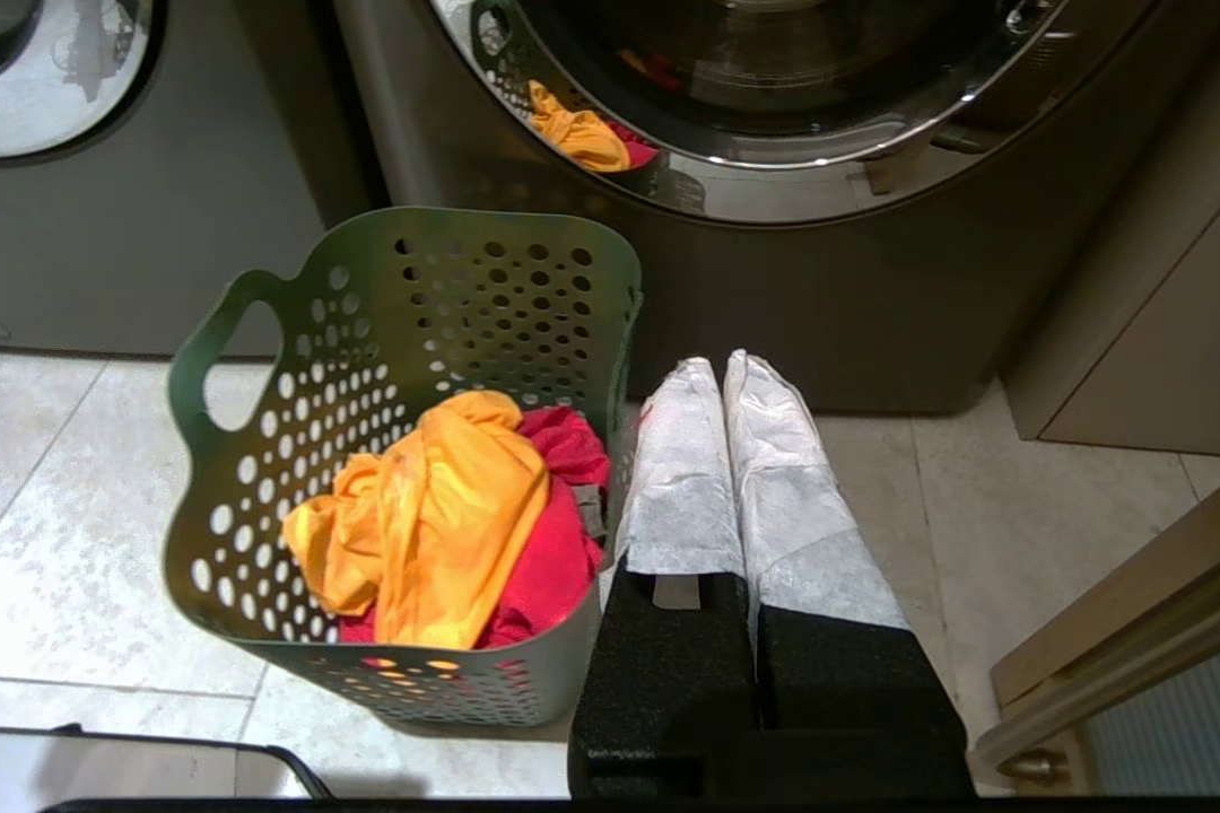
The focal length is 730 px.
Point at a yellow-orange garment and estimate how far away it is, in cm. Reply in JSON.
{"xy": [409, 540], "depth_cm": 60.6}
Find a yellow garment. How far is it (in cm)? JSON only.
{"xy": [574, 131], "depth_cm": 60.5}
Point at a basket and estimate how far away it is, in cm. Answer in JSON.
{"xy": [444, 300], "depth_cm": 70.9}
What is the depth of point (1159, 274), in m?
0.683
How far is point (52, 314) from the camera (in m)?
0.827
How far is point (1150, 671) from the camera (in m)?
0.405
